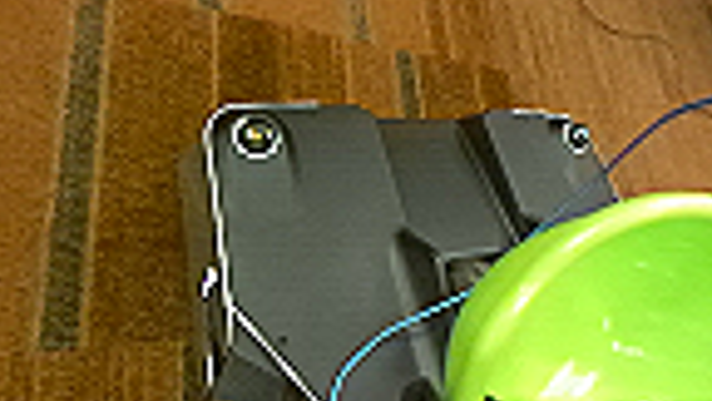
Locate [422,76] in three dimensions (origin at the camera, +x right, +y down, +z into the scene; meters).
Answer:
(0.159, -0.294, 1.070)

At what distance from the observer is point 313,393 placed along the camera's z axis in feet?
1.361

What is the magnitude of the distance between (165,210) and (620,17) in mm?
1576

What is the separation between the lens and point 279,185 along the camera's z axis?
0.502 meters

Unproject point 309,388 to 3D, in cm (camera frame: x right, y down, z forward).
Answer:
(-4.3, 17.4, 41.4)

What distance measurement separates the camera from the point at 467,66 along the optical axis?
114.2 cm

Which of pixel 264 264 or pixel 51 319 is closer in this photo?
pixel 264 264

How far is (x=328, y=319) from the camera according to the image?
452mm

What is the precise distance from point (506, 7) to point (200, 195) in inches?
44.33

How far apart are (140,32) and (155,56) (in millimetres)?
53

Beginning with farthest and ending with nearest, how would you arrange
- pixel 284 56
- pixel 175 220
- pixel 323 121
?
pixel 284 56 > pixel 175 220 > pixel 323 121

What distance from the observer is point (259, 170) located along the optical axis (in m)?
0.501

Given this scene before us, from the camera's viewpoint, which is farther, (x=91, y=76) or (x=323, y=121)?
(x=91, y=76)

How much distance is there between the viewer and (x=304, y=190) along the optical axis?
51.0 centimetres

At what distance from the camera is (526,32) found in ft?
4.208

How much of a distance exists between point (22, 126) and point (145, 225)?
23.6 cm

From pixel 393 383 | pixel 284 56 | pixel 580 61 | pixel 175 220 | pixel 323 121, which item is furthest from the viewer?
pixel 580 61

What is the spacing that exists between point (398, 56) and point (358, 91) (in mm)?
158

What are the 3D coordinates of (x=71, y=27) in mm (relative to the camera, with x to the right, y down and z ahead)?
(-482, -294, 777)

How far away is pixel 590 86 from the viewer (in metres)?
1.329

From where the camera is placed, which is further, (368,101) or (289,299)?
(368,101)

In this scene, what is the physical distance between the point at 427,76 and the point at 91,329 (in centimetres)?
84.8

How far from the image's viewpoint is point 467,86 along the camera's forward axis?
112.1 centimetres
